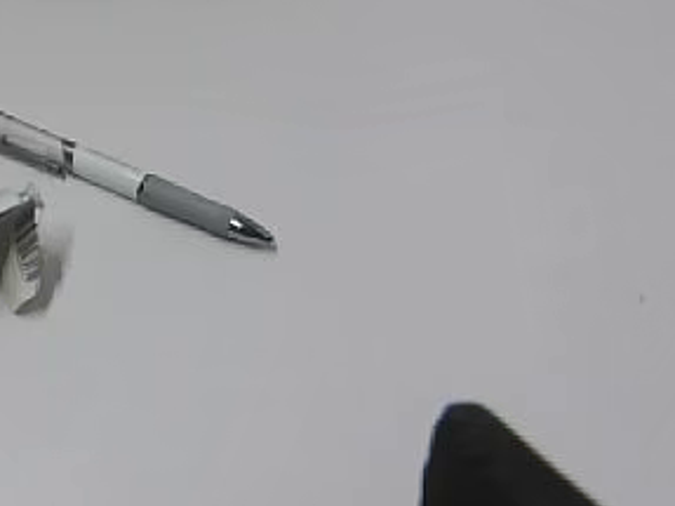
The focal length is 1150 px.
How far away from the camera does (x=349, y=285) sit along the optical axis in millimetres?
414

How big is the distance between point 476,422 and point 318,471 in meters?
0.26

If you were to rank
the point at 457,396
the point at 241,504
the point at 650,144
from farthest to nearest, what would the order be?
the point at 650,144 → the point at 457,396 → the point at 241,504

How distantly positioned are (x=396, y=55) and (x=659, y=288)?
0.473 feet

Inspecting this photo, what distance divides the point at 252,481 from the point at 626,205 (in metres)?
0.18

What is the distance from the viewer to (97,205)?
1.411ft

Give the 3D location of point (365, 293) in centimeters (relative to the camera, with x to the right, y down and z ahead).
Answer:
(1.0, 1.4, 41.3)

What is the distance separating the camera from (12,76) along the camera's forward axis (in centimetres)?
47.0

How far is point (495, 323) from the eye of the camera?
0.41 m

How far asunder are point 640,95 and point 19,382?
268 millimetres

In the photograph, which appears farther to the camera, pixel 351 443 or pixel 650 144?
pixel 650 144

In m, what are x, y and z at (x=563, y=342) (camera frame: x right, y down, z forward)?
(0.075, 0.030, 0.404)

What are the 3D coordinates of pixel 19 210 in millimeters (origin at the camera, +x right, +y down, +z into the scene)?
(-109, -15, 389)

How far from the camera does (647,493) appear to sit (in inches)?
14.68

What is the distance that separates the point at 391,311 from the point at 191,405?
0.08m

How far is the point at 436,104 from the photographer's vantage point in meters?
0.47

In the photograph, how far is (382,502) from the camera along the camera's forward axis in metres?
0.36

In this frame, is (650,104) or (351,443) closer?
(351,443)

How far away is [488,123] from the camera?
465 millimetres

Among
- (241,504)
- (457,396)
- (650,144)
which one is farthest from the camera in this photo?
(650,144)

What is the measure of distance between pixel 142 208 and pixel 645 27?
8.88 inches

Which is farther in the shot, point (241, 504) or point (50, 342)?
point (50, 342)

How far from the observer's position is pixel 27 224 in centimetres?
39.6
